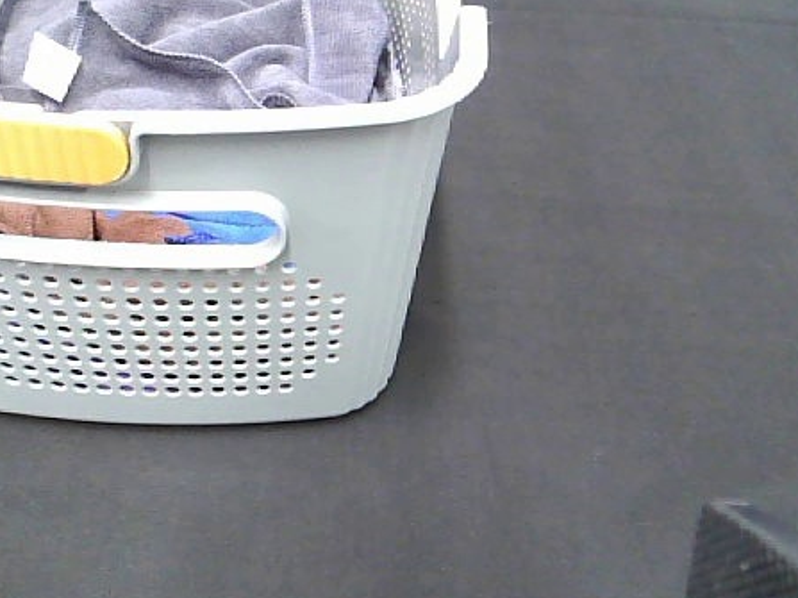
1. If one sentence says the grey perforated basket at [177, 313] is not left of centre and another says the grey perforated basket at [177, 313] is not right of centre, which sentence is wrong, the first or the second? Answer in JSON.
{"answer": "the first"}
2. Suppose the grey perforated basket at [177, 313] and a cup placed at the exact middle of the image trade positions. Which way does the grey perforated basket at [177, 313] travel, left or right? Answer in JSON.
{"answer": "right"}
